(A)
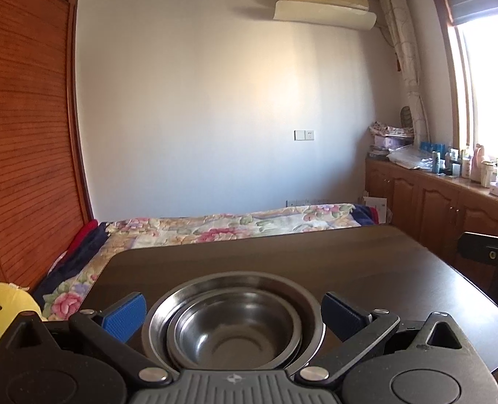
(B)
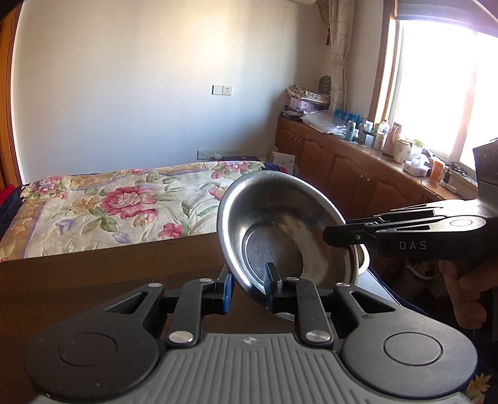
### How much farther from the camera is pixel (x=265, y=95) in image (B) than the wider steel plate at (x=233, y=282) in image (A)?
1597 mm.

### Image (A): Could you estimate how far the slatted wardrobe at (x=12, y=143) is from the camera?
671 mm.

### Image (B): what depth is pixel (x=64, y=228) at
670 mm.

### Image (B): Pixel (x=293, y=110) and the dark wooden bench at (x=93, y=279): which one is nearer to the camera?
The dark wooden bench at (x=93, y=279).

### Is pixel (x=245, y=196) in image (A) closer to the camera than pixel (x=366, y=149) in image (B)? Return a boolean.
False

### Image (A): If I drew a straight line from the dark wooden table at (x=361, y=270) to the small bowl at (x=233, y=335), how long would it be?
275 mm.

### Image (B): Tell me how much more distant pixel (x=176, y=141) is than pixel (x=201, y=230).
1002 mm.

